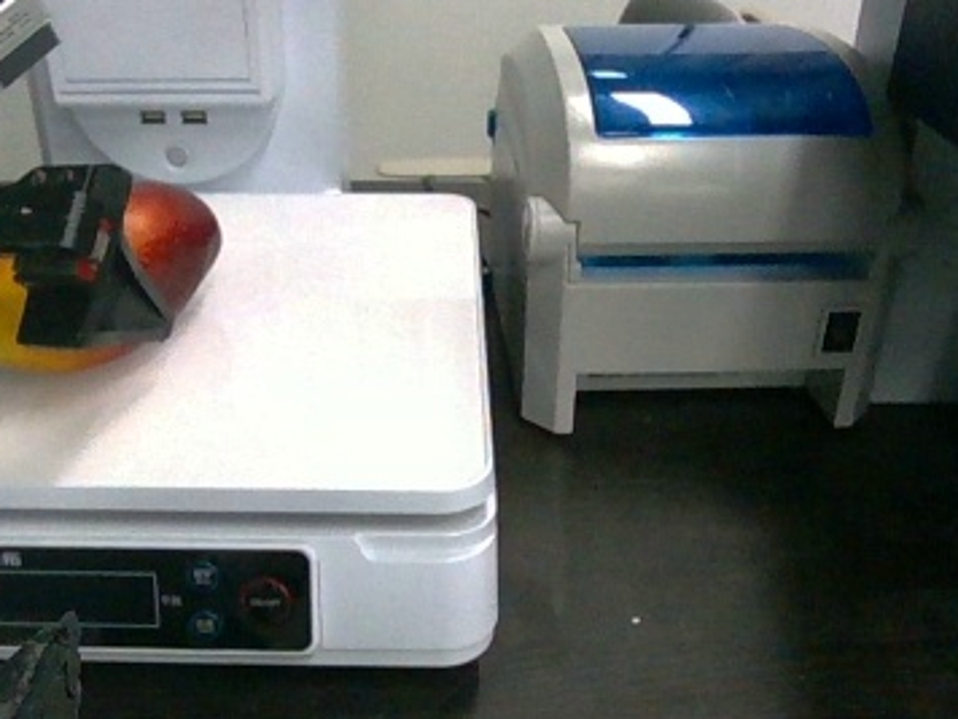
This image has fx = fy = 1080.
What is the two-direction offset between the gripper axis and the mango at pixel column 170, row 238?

left by 4.2 in; down by 3.3 in

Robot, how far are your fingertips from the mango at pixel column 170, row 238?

13.7 in

